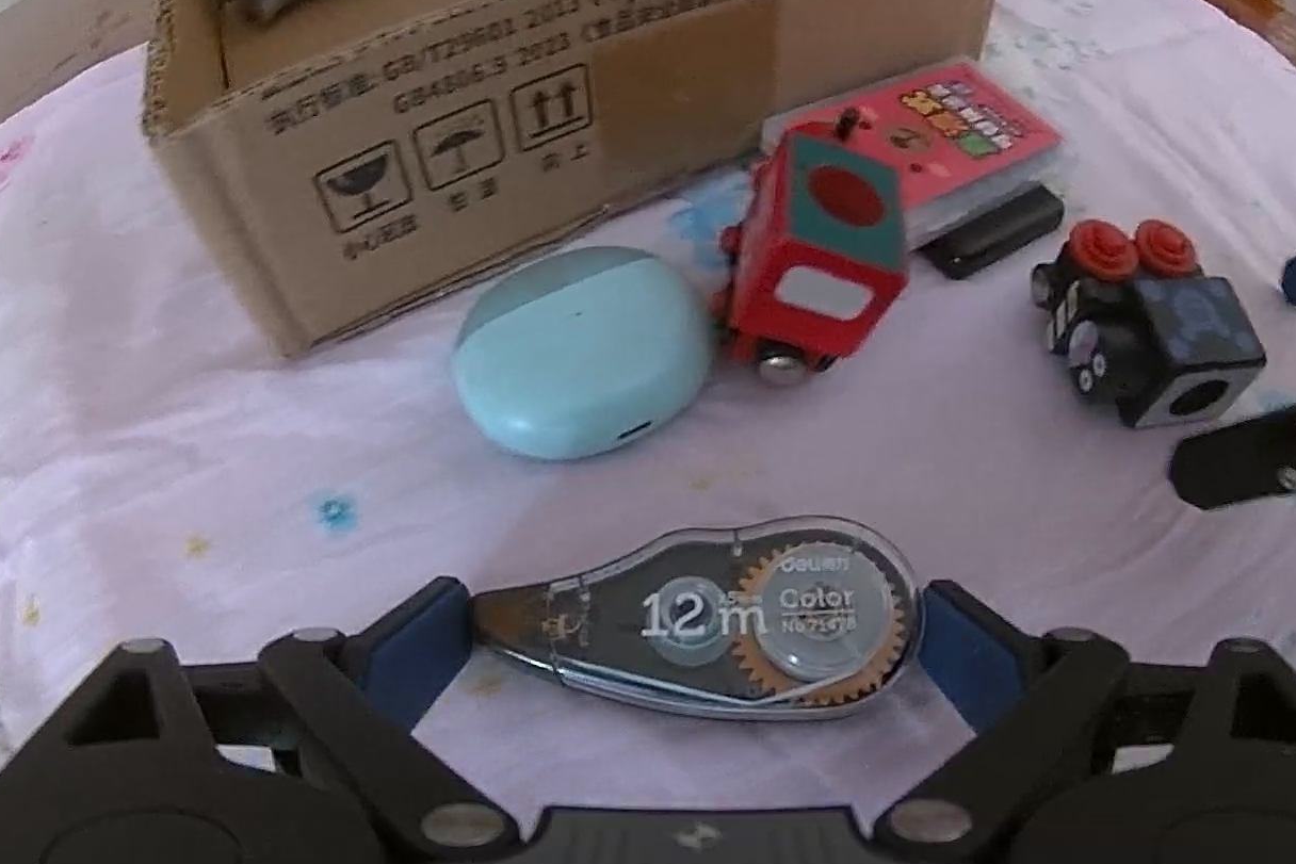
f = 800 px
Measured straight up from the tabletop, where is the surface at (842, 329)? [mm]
28
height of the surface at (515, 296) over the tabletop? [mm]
19
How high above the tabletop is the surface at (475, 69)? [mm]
60
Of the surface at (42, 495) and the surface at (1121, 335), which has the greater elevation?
surface at (1121, 335)
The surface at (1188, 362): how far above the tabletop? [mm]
28
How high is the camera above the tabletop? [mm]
152
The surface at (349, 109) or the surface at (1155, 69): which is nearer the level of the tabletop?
surface at (1155, 69)
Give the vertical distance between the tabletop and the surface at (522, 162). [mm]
30
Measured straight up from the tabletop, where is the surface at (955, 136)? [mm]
19
